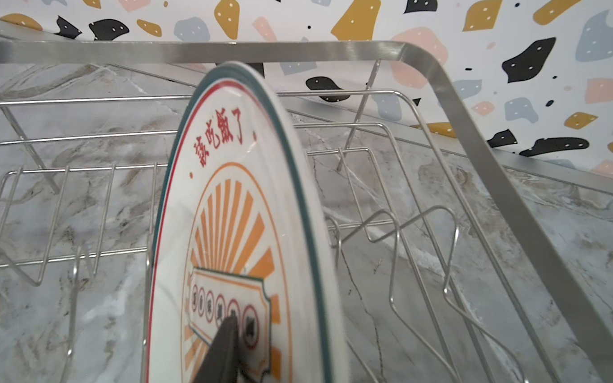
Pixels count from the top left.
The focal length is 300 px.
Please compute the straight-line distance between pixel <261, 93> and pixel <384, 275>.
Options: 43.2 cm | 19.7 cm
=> 19.7 cm
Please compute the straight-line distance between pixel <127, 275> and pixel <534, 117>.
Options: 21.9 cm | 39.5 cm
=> 39.5 cm
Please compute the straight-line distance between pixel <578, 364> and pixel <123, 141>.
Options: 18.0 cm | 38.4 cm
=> 38.4 cm
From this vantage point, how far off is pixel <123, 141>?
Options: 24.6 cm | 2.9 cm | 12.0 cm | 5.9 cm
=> 24.6 cm
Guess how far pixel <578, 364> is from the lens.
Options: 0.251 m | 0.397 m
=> 0.251 m
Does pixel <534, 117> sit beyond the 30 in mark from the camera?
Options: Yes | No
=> No
